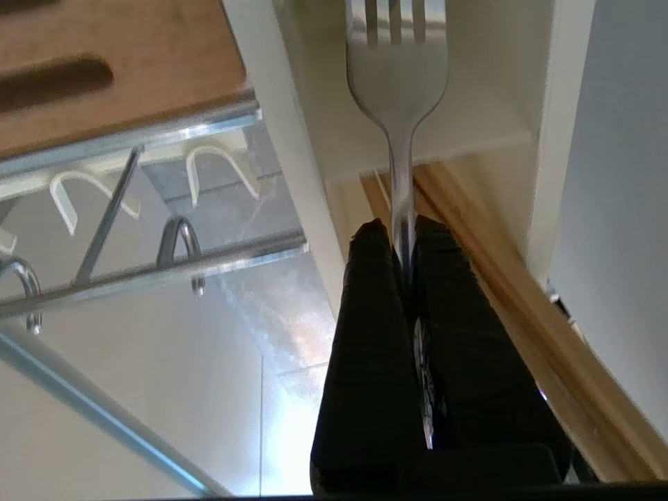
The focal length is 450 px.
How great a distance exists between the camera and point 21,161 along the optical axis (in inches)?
4.79

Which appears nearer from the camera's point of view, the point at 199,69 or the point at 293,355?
the point at 199,69

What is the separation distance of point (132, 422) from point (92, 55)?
487mm

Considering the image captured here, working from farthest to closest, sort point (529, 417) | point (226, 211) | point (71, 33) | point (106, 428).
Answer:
1. point (226, 211)
2. point (106, 428)
3. point (71, 33)
4. point (529, 417)

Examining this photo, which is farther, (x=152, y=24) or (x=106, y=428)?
(x=106, y=428)

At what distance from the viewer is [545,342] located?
0.457 ft

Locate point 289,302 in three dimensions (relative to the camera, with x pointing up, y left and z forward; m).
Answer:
(-0.115, 0.097, 1.020)

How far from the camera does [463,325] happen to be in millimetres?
86

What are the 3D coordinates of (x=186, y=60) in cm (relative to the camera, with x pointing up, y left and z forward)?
(4.4, 3.4, 10.7)

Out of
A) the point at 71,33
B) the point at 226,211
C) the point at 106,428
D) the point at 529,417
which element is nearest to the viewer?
the point at 529,417

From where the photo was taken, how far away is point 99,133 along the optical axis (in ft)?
0.383

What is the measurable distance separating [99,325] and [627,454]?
1.648 feet

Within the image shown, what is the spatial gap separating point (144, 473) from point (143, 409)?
69mm

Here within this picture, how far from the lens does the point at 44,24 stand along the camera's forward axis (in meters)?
0.100

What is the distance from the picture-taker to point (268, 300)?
100.6 cm

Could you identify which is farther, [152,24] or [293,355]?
[293,355]

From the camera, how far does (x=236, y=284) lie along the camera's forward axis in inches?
38.06

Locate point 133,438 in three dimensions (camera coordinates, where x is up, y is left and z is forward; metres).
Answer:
(-0.201, 0.213, 0.496)

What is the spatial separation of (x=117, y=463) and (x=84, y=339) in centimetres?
12.7

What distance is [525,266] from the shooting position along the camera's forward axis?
5.81 inches

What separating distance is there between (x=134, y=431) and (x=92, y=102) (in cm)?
47.9

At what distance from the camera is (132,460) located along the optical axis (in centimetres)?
48.2
